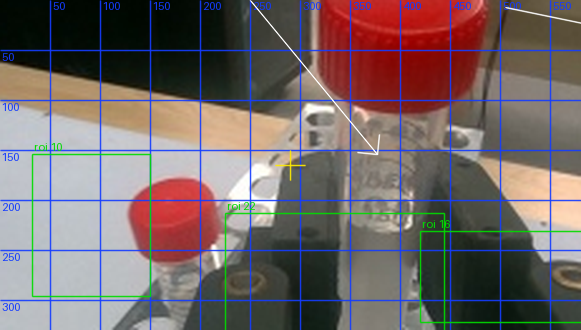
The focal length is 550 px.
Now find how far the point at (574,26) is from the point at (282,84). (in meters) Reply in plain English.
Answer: In the real scene, the point at (282,84) and the point at (574,26) are separated by 1.00m, point to point.
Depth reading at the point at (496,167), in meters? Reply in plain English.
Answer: The camera sees the point at (496,167) at a depth of 0.42m.
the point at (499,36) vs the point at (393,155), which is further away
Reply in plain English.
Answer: Seen from the camera, of the point at (499,36) and the point at (393,155) the further one is the point at (499,36).
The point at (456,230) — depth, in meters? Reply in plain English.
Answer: The camera sees the point at (456,230) at a depth of 0.07m.
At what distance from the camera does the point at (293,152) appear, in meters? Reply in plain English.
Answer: The z-distance from the camera to the point at (293,152) is 0.27m.
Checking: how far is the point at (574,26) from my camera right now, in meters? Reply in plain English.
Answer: The depth of the point at (574,26) is 1.31m.
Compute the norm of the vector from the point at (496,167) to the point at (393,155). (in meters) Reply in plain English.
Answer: The distance from the point at (496,167) to the point at (393,155) is 0.39m.
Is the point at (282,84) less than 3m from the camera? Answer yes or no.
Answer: yes
